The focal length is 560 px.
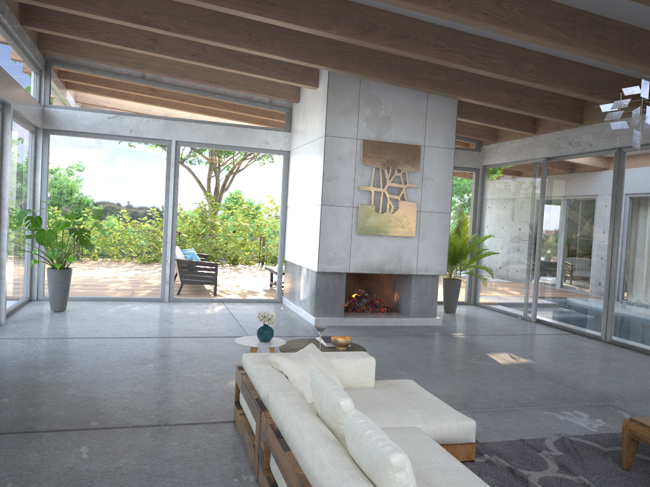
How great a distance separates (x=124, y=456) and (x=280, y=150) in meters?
7.05

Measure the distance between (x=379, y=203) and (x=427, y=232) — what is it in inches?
35.3

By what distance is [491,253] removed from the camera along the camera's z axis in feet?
31.6

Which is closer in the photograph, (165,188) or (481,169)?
(165,188)

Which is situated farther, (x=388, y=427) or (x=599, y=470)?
(x=599, y=470)

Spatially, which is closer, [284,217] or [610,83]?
[610,83]

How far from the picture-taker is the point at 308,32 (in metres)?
6.01

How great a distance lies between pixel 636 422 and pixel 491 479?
1.02 m

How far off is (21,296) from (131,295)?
1608 mm

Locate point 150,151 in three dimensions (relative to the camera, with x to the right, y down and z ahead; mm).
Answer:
(-2869, -1515, 9236)

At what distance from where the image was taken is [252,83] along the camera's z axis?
9.09 meters

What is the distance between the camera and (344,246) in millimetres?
8034

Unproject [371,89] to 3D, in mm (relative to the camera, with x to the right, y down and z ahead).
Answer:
(656, -2202, 8021)

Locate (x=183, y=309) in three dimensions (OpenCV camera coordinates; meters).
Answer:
(-2.20, 1.02, 8.75)

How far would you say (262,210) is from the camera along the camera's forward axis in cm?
983

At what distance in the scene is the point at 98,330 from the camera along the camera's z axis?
6907 mm

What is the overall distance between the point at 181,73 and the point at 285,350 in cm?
583

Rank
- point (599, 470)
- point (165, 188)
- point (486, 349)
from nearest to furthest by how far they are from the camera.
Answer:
point (599, 470) → point (486, 349) → point (165, 188)

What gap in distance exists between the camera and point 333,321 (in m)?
8.05

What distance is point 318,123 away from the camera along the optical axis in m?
8.17

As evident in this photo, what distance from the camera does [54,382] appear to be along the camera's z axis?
4777 millimetres

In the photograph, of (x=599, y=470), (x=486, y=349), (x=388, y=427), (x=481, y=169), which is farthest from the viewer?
(x=481, y=169)

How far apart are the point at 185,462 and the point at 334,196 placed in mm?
5080
